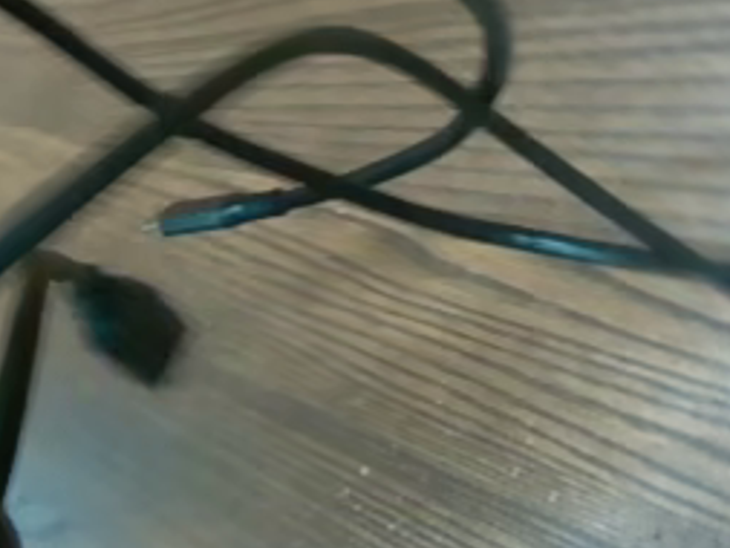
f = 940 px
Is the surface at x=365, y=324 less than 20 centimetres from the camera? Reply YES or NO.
NO.
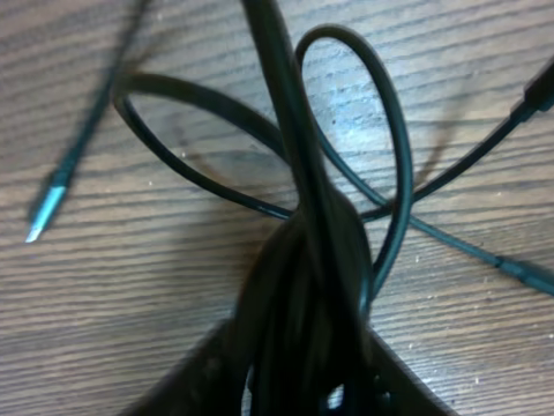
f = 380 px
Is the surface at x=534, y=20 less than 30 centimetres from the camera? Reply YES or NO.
YES.
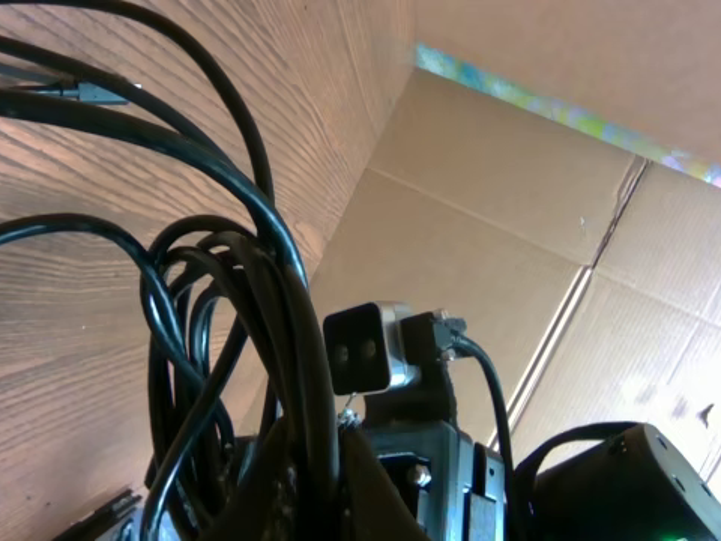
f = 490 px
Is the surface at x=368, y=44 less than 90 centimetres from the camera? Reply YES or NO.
YES.
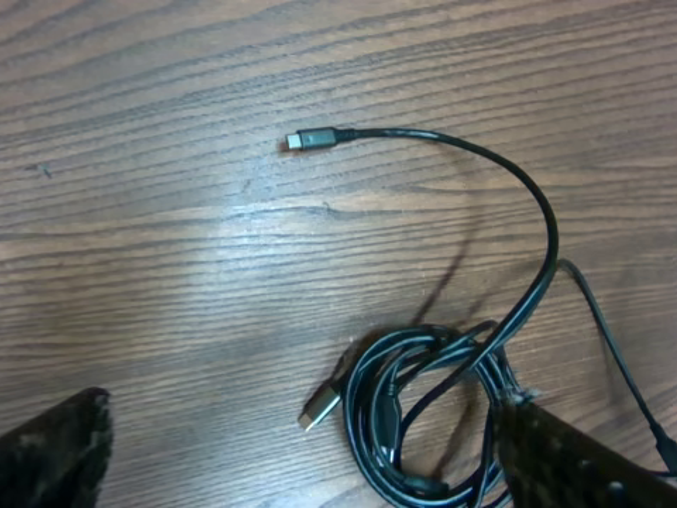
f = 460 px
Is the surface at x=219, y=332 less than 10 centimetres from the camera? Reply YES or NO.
NO.
